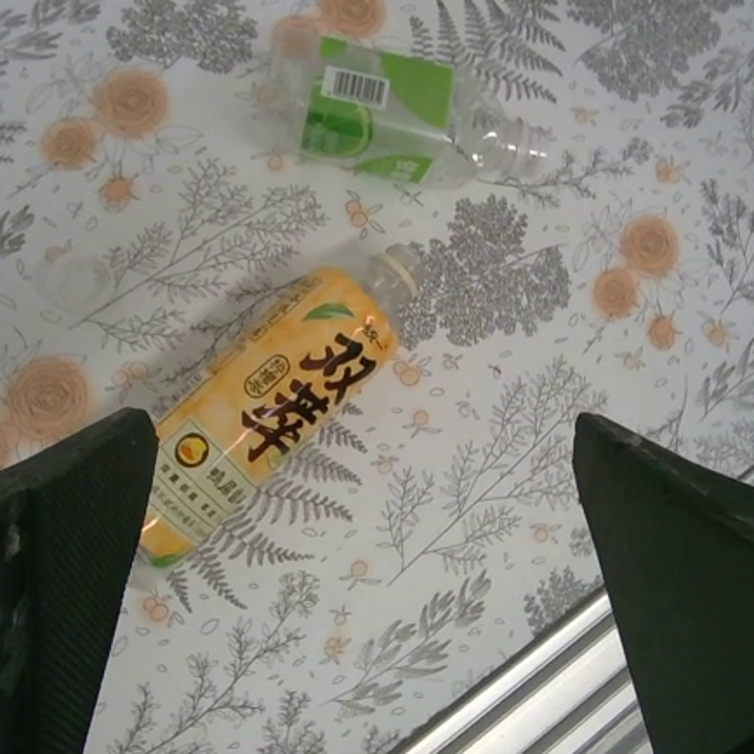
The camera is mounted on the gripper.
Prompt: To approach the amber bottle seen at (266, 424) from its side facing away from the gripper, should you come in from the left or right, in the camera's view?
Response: left

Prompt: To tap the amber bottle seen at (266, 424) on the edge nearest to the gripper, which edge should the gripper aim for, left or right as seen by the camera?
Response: right

